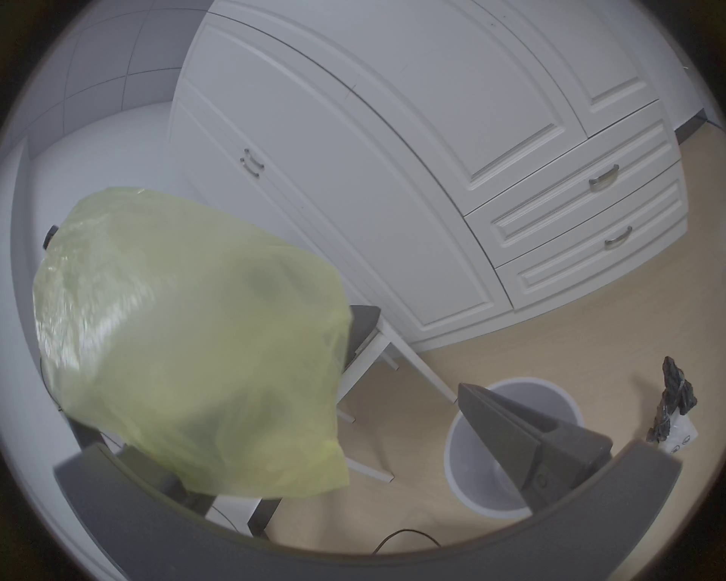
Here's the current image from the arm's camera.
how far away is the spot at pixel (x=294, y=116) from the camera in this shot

It's roughly 437 mm from the lens.

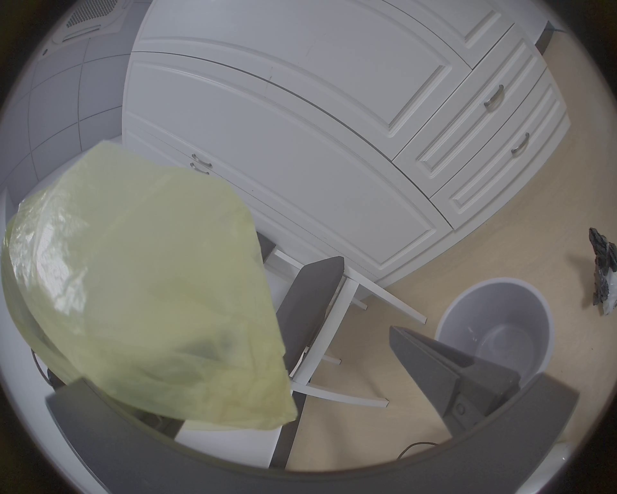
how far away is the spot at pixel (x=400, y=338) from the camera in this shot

It's roughly 76 mm from the lens.

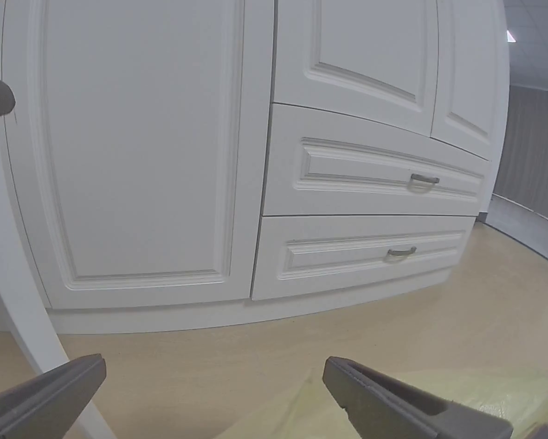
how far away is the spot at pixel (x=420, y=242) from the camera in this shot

It's roughly 628 mm from the lens.

